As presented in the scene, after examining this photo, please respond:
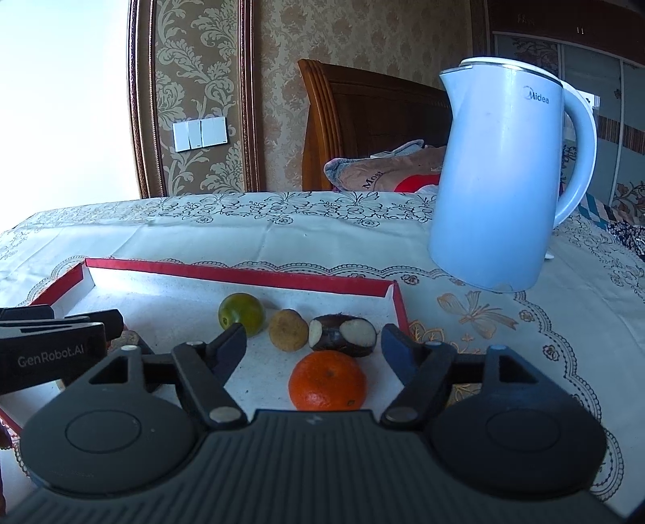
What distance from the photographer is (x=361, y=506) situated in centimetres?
3.3

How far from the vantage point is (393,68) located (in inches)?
54.25

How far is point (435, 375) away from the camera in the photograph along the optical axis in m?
0.071

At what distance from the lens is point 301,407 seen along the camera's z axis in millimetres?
152

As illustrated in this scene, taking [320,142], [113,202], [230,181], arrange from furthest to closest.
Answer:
[320,142] > [230,181] > [113,202]

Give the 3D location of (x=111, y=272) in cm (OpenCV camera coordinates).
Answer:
(-20.7, 1.8, 25.8)

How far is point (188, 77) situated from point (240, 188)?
0.425 metres

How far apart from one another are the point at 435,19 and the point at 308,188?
1.631m

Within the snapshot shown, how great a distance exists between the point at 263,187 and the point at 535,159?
100.1cm

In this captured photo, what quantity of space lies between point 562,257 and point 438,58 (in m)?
1.962

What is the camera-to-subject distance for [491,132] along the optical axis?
0.229 m

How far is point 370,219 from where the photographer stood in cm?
42.9

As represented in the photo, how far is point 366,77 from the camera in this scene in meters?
1.196

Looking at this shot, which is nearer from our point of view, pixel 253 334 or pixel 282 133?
pixel 253 334

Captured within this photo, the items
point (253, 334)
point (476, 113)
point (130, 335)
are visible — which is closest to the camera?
point (130, 335)

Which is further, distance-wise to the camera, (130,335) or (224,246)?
(224,246)

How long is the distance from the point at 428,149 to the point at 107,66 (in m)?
1.393

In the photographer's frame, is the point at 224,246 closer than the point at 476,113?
No

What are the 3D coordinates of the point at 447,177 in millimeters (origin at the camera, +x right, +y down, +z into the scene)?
(144, -82, 292)

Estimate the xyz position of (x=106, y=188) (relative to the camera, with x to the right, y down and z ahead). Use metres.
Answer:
(-0.614, -0.198, 0.726)

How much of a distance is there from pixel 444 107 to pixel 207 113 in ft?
5.192

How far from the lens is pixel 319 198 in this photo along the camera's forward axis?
513 mm

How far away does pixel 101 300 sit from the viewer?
249mm
